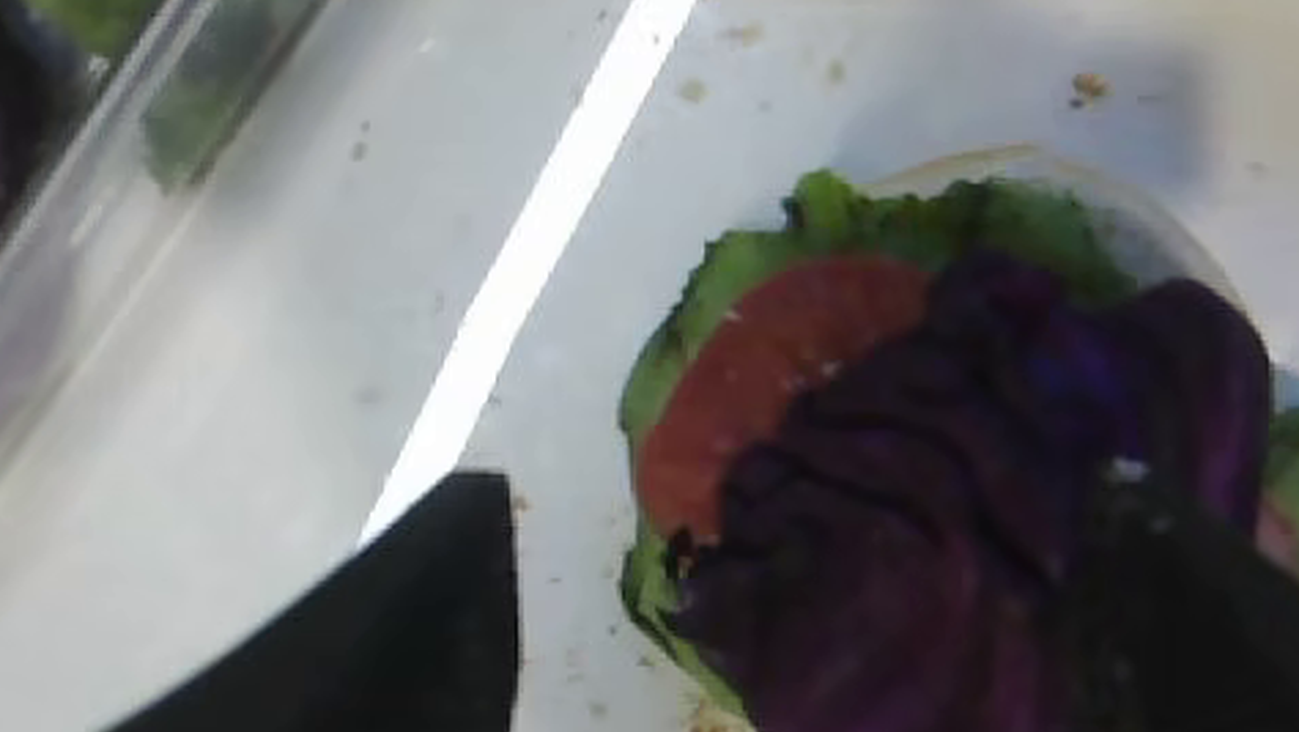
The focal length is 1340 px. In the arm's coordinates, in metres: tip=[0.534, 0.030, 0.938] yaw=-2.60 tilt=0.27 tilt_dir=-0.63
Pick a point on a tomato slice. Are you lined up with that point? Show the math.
Tomato slice: pixel (774, 371)
Going straight down, the gripper lands at: (837, 420)
Offset right in the picture ≈ -0.010 m
Offset up in the picture ≈ 0.003 m
Picture right, in the arm's axes = (cos(yaw), sin(yaw)) = (cos(-2.60), sin(-2.60)) = (-0.857, -0.516)
Picture up, in the arm's axes = (-sin(yaw), cos(yaw)) = (0.516, -0.857)
Move = offset right × picture right + offset up × picture up = -0.010 × (-0.857, -0.516) + 0.003 × (0.516, -0.857) = (0.010, 0.003) m
New position = tip + move = (0.534, 0.030) + (0.010, 0.003) = (0.544, 0.033) m
Length of the move = √(0.010² + 0.003²) = 0.010 m
Lined up (within 0.02 m)? 0.010 < 0.02, so yes
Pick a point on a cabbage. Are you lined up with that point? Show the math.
Cabbage: pixel (982, 590)
Going straight down, the gripper lands at: (837, 420)
Offset right in the picture ≈ 0.018 m
Offset up in the picture ≈ -0.017 m
Picture right, in the arm's axes = (cos(yaw), sin(yaw)) = (cos(-2.60), sin(-2.60)) = (-0.857, -0.516)
Picture up, in the arm's axes = (-sin(yaw), cos(yaw)) = (0.516, -0.857)
Move = offset right × picture right + offset up × picture up = 0.018 × (-0.857, -0.516) + (-0.017) × (0.516, -0.857) = (-0.024, 0.005) m
New position = tip + move = (0.534, 0.030) + (-0.024, 0.005) = (0.510, 0.035) m
Length of the move = √((-0.024)² + 0.005²) = 0.025 m
Lined up (within 0.02 m)? 0.025 ≥ 0.02, so no
